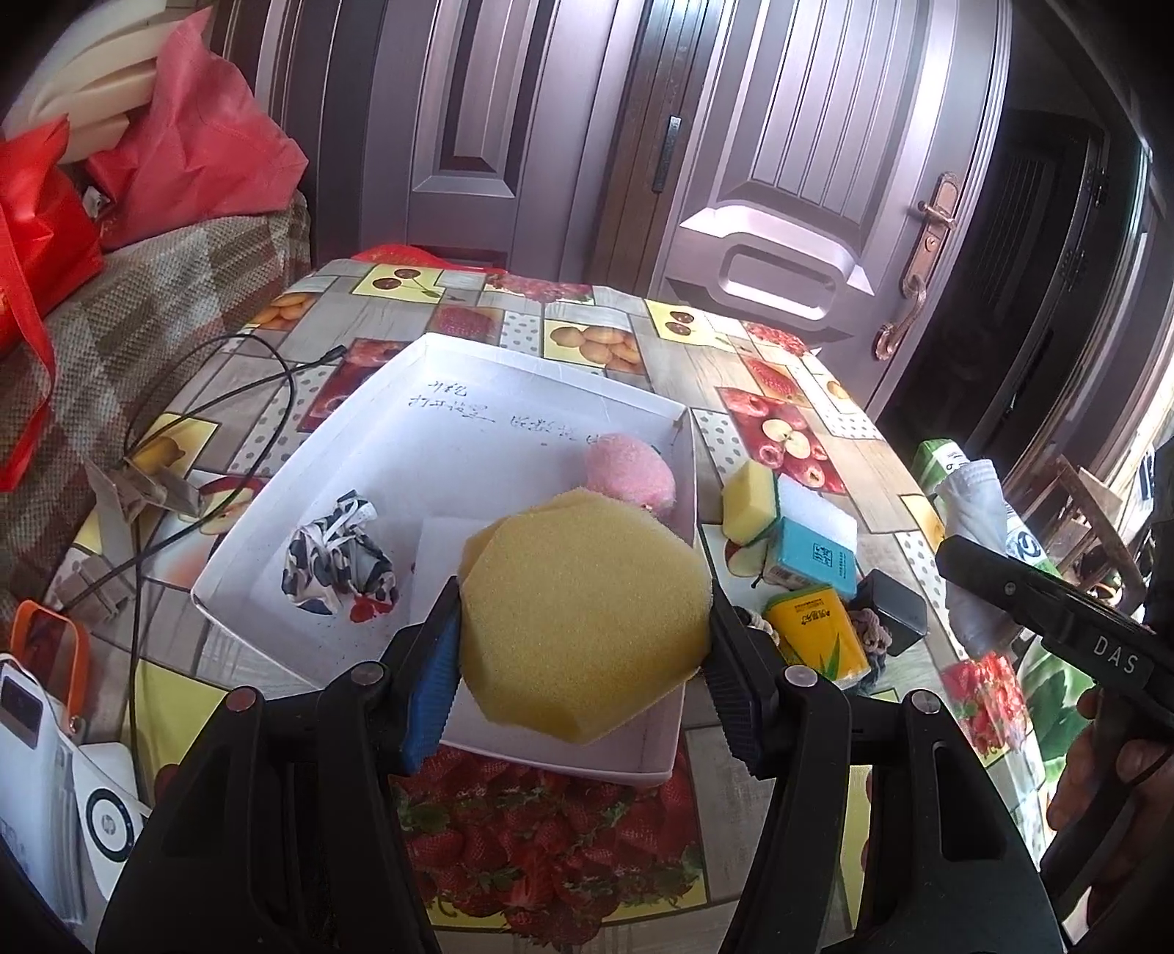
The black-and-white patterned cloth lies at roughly 21.6 cm from the camera.
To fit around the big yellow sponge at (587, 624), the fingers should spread 5.8 cm.
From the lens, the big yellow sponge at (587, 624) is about 9.7 cm away.
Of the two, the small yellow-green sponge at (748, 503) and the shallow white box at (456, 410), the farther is the shallow white box.
